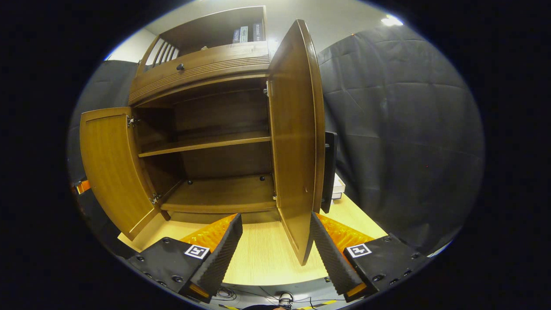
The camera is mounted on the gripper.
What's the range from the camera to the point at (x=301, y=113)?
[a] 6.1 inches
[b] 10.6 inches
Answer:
a
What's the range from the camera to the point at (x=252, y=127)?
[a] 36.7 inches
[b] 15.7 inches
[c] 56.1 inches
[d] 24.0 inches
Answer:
d
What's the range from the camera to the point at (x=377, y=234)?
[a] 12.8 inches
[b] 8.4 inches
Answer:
a
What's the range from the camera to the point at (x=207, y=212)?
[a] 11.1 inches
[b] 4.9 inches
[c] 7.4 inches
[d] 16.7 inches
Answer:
d
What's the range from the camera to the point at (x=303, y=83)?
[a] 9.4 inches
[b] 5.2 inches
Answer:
b
